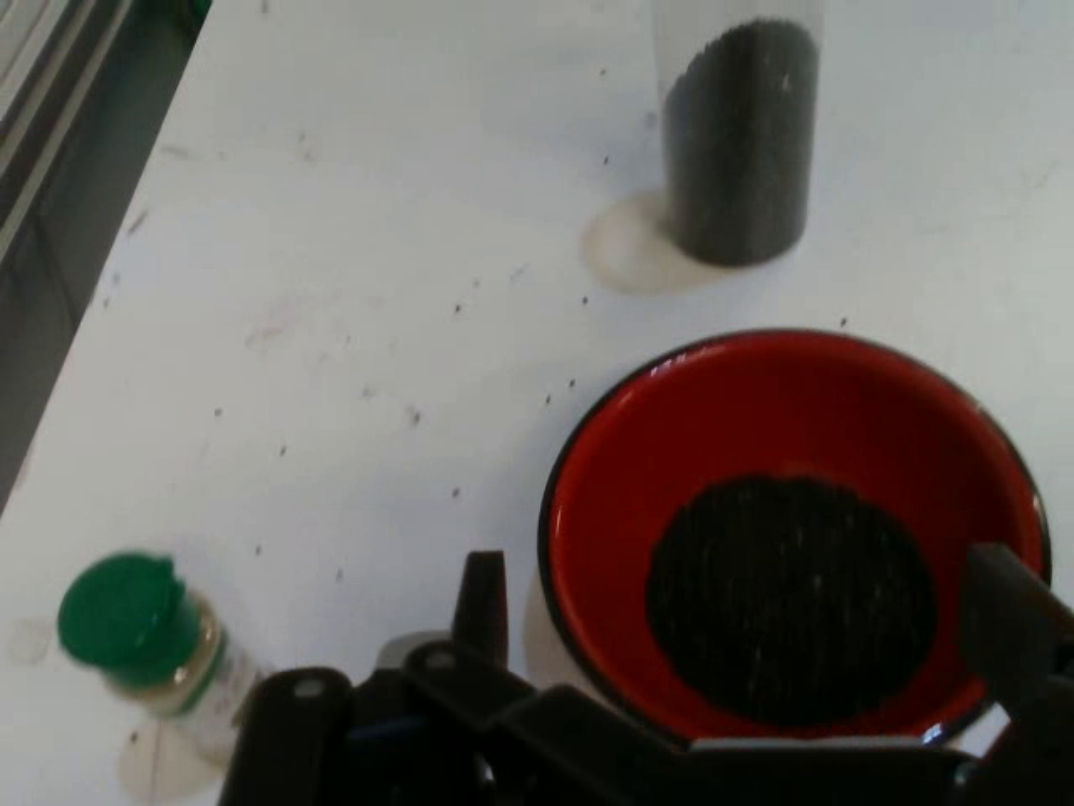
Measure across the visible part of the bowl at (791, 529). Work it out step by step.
Real span ≈ 15.6 cm
Edges: (539, 536), (1046, 536)
Apparent span = 1046 - 539 = 507 px
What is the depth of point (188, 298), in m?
0.516
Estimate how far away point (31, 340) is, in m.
0.755
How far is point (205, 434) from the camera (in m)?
0.465
